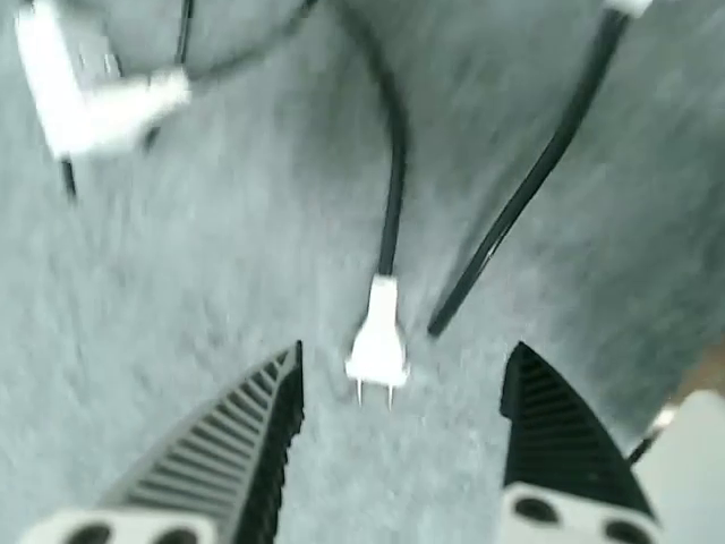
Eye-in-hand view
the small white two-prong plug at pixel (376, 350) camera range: 8.0 inches
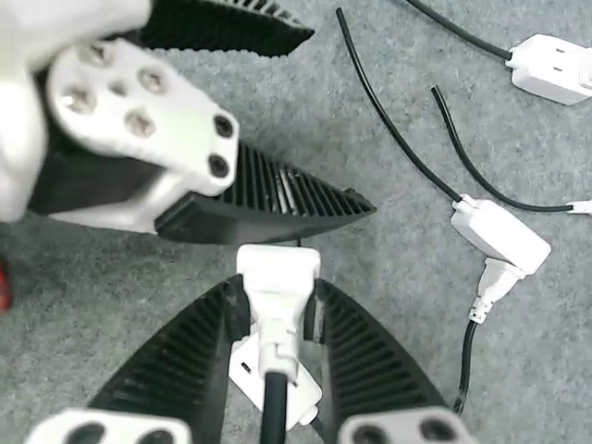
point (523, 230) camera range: 9.4 inches
